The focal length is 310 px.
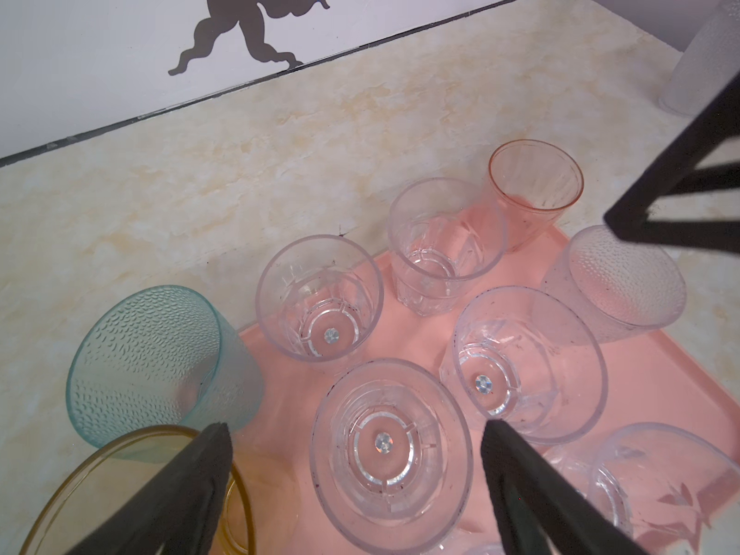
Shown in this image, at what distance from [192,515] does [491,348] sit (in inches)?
9.74

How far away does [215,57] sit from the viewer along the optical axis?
1.422ft

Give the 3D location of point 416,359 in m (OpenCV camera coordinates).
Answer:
(0.040, 0.065, 0.274)

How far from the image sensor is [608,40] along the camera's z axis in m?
0.481

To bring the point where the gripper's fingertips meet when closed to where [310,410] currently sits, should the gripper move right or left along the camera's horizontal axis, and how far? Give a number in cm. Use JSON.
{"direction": "left", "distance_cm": 4.3}

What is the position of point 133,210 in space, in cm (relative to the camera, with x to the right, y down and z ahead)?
(-27.7, -7.4, 34.4)

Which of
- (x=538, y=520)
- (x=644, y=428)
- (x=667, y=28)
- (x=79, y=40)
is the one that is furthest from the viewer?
(x=667, y=28)

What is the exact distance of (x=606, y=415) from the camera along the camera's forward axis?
10.11 inches

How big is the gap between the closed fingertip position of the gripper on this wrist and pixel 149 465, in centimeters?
10.2

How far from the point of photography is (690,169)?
113 millimetres

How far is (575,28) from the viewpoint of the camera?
49.6 centimetres

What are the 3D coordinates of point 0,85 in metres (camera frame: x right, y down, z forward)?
(-0.461, -0.223, 0.351)

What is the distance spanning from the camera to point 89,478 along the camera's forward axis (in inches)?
4.62

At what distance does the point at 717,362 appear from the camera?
0.277 m

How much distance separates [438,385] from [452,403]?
0.036 feet

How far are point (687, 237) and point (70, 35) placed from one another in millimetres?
601

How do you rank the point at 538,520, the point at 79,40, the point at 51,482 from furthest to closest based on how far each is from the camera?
the point at 79,40, the point at 51,482, the point at 538,520

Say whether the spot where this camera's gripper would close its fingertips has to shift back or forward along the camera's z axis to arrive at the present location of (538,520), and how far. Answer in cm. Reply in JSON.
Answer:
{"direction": "back", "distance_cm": 2.5}

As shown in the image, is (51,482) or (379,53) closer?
(51,482)

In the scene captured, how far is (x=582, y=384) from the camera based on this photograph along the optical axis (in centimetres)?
20.7

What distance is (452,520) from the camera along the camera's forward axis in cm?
15.3

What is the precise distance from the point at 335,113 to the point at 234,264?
24.0cm

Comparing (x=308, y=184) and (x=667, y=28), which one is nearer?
(x=308, y=184)

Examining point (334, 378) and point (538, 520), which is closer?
point (538, 520)

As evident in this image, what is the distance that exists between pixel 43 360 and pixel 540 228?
459 millimetres

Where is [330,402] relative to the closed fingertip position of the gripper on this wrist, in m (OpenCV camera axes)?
(-0.016, 0.019, 0.081)

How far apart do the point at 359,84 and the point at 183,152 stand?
0.258 m
